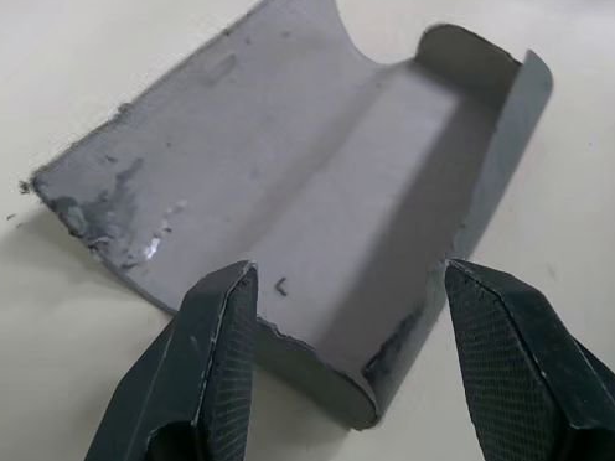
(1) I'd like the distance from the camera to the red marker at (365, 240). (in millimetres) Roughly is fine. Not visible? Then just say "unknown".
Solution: unknown
(2) Work out how far the case at (306, 171) is from the camera's viewpoint. (in millimetres) Roughly is fine. Not visible? Then just say "unknown".
Solution: 184 millimeters
(3) How far does the camera sit from the surface at (316, 161) in millimetres? Roughly is fine.
Solution: 187 millimeters
